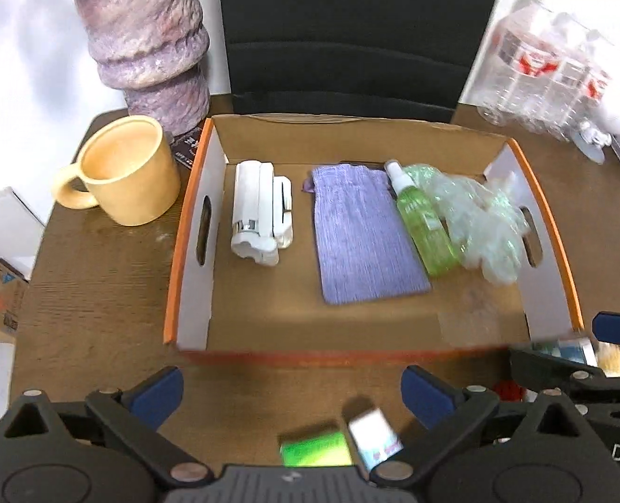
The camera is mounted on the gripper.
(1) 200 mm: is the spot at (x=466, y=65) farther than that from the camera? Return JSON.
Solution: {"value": true}
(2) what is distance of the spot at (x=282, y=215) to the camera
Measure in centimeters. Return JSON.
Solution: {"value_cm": 31.3}
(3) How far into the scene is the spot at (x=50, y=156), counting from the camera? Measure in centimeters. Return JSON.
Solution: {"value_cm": 52.5}
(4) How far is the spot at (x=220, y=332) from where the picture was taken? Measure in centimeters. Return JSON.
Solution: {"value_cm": 28.8}
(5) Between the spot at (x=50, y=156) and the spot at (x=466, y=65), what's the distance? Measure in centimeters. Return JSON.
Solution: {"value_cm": 69.5}
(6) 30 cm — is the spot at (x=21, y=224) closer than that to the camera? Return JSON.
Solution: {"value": false}
